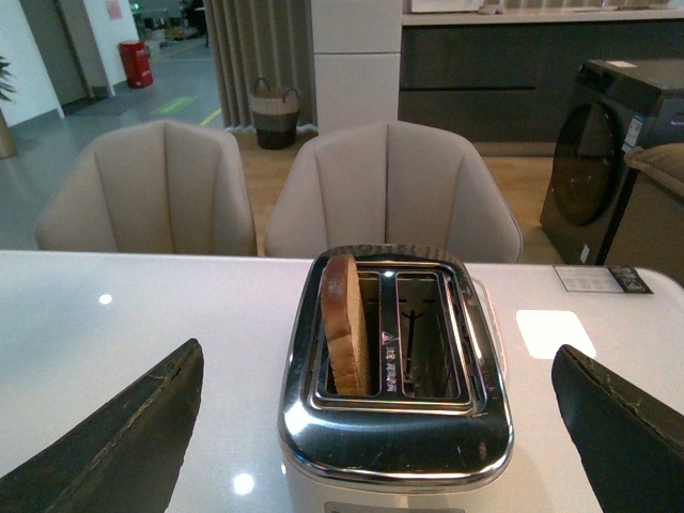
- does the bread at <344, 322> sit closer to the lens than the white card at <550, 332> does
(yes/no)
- yes
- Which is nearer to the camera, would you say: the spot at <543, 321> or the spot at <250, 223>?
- the spot at <543, 321>
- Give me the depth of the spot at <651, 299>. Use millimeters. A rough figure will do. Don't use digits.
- six hundred fifty-one millimetres
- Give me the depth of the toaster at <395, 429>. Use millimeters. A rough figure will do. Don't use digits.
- two hundred fifty-two millimetres
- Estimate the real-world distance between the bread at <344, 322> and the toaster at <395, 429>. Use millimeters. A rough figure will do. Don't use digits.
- seventy-four millimetres
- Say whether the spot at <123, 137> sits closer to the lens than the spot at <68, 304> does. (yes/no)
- no
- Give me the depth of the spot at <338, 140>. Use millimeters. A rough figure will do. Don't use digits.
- eight hundred fifty-six millimetres
